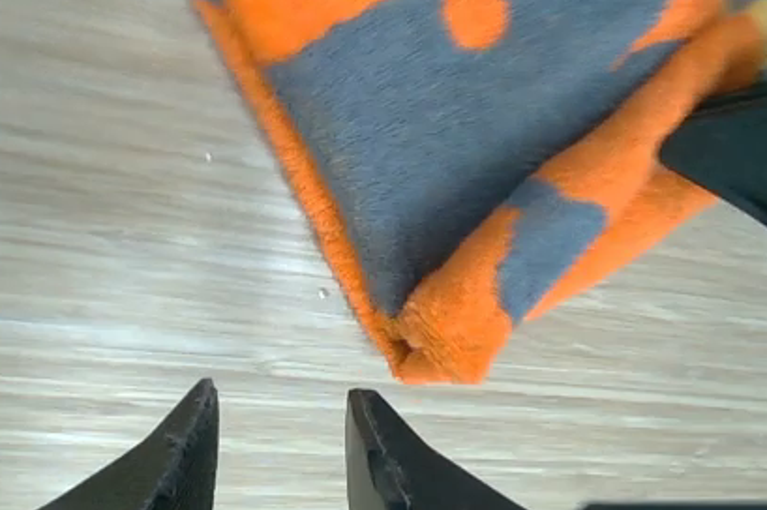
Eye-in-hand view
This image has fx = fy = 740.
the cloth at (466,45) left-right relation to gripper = right
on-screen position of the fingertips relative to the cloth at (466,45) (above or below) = below
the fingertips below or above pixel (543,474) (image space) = above
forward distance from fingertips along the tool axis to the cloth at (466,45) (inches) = 4
